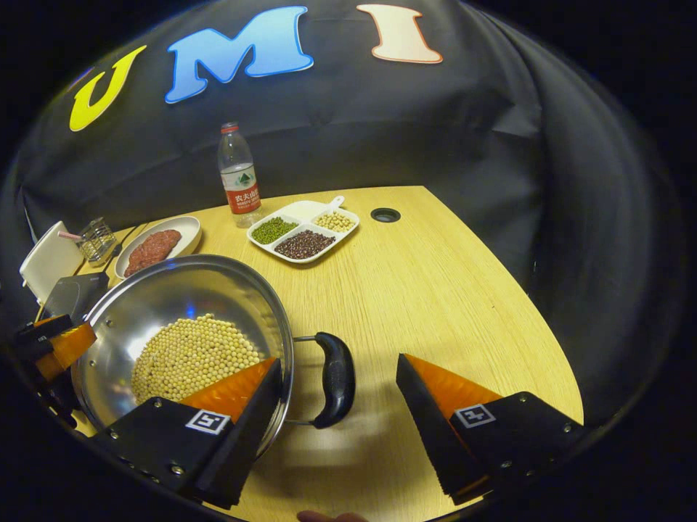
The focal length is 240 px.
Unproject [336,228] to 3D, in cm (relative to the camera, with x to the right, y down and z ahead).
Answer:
(-1.9, -6.0, 37.5)

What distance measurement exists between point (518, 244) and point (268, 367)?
0.685 m

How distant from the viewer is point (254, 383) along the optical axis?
101mm

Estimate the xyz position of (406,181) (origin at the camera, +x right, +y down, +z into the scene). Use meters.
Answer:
(0.146, -0.224, 0.537)

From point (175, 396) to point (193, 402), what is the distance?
138 mm

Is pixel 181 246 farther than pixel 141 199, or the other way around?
pixel 141 199

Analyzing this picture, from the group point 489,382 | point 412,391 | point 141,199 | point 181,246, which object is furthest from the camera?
point 141,199

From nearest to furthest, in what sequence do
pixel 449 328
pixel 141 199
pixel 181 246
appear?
pixel 449 328, pixel 181 246, pixel 141 199

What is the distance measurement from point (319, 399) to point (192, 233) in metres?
0.426

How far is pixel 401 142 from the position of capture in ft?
1.508

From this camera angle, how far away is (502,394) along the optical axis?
0.147 meters

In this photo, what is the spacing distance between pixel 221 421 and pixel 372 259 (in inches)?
11.28

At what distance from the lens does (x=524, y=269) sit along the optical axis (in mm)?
546

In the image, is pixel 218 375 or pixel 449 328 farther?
pixel 449 328

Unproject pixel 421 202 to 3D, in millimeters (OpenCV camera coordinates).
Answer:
(158, -142, 470)

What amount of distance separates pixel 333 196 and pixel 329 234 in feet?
0.628

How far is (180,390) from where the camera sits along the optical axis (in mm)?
148

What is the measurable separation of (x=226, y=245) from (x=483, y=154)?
2.073 ft

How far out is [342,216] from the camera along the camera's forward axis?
40.1 centimetres

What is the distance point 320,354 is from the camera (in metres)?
0.206

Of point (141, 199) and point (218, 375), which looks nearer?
point (218, 375)

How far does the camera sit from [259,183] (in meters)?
0.497

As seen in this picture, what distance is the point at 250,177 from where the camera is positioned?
0.365 metres
